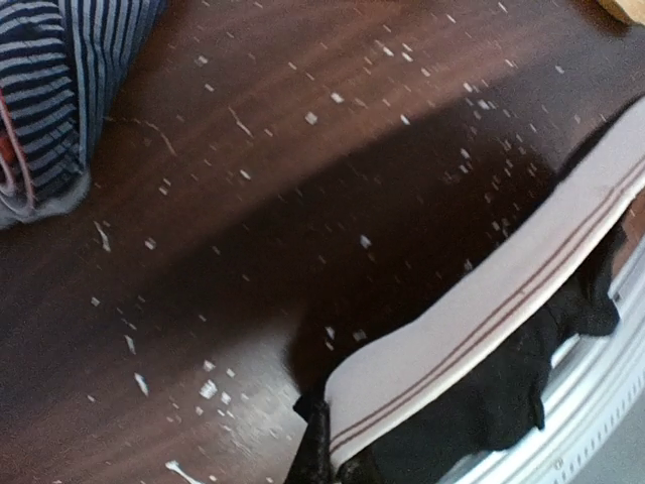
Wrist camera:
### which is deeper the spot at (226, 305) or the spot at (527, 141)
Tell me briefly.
The spot at (527, 141) lies farther out.

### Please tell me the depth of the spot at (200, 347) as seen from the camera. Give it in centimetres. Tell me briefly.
Maybe 15.9 cm.

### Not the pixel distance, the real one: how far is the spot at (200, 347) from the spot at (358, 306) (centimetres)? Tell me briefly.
Straight line: 8.5 cm.

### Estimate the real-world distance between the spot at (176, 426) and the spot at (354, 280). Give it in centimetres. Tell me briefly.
I'd say 12.7 cm.

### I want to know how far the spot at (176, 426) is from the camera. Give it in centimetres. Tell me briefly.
That's 15.6 cm.

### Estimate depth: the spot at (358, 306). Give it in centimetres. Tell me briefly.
Depth: 17.5 cm.

